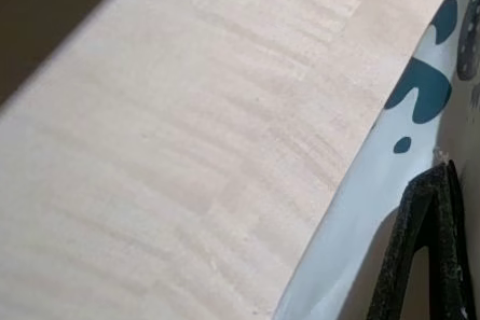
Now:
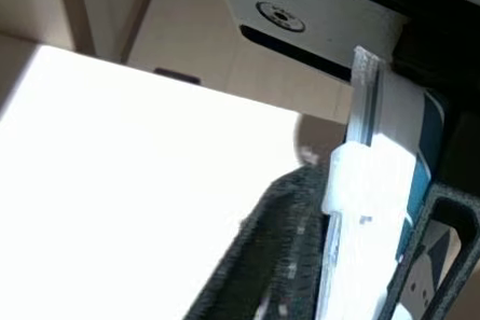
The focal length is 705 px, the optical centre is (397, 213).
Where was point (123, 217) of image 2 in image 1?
out of view
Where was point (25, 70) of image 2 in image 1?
out of view
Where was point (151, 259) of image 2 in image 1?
out of view
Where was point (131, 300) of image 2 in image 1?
out of view
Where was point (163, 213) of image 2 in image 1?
out of view
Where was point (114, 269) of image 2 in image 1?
out of view
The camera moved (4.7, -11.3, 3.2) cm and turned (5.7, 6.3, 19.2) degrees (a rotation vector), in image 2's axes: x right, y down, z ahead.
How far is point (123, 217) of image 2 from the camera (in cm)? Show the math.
Same point in image 1: out of view, so can't triangulate
Depth by eye ~ 30.0 cm
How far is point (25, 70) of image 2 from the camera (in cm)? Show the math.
Same point in image 1: out of view, so can't triangulate
Depth by eye ~ 32.1 cm
